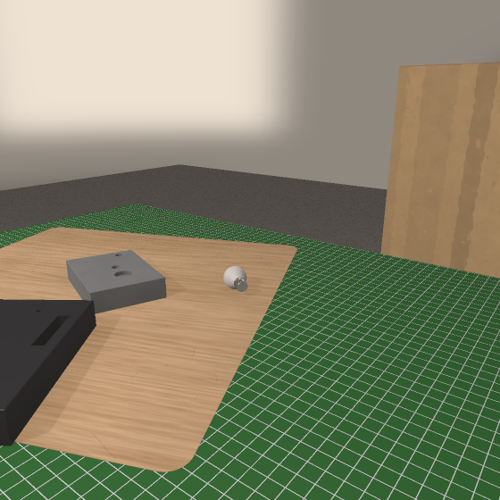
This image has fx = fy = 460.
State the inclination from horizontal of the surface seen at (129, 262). 0 degrees
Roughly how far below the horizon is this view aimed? 18 degrees
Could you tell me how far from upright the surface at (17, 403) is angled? 1 degree
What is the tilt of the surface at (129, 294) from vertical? 0 degrees
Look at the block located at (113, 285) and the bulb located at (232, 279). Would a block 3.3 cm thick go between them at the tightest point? Yes
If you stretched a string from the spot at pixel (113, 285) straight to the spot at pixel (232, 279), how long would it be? 12.0 cm
